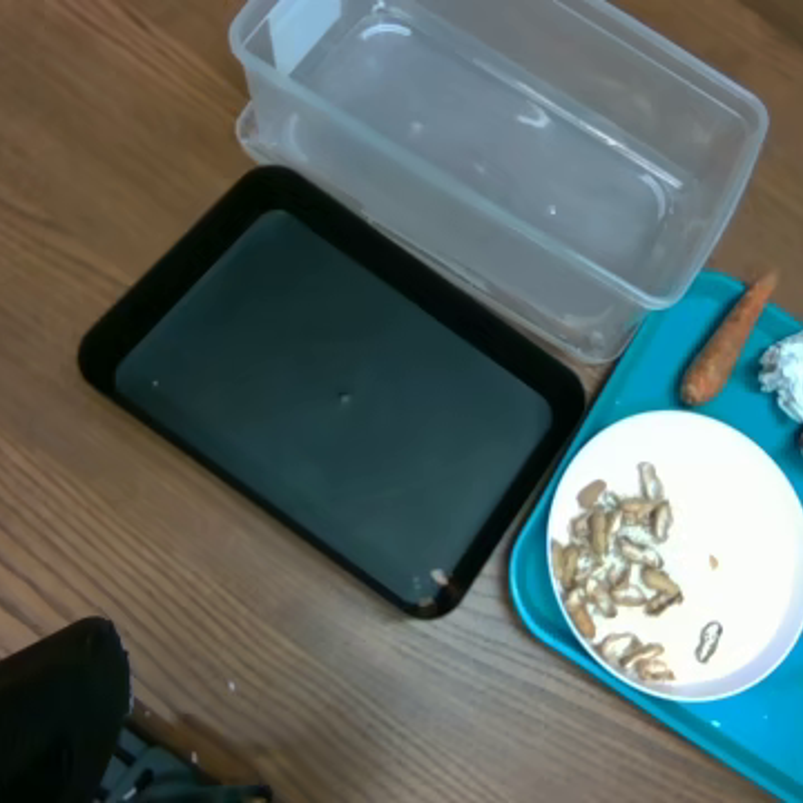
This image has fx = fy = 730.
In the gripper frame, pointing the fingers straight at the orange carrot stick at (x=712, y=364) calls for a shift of 16.7 cm to the right and 12.6 cm down.
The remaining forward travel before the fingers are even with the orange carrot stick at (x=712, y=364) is 39.8 cm.
